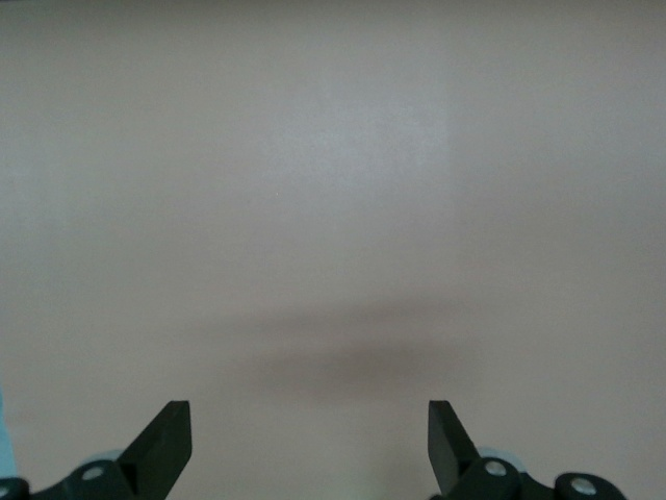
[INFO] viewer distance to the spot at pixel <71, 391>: 67.6 centimetres.
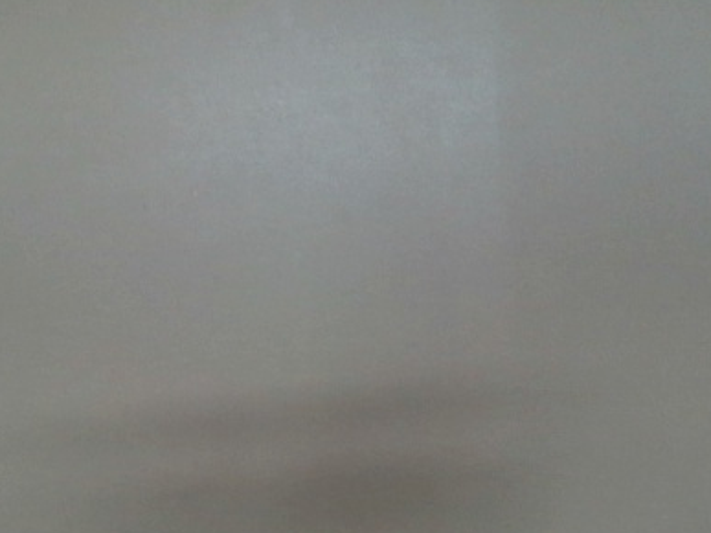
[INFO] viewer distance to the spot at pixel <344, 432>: 64.8 centimetres.
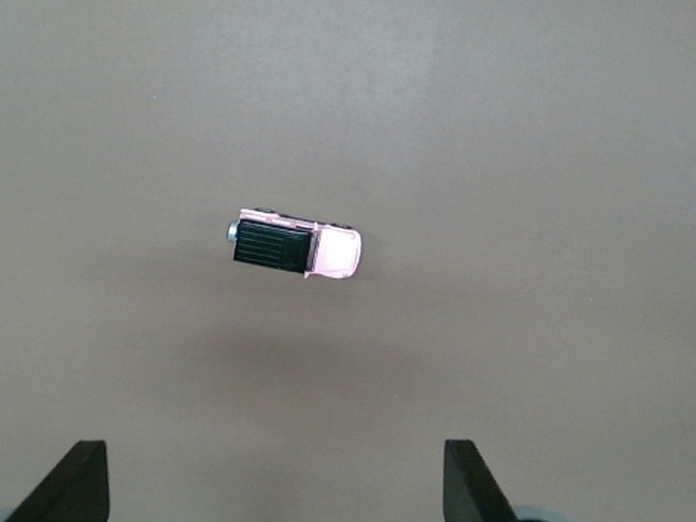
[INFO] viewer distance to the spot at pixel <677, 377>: 62.9 centimetres.
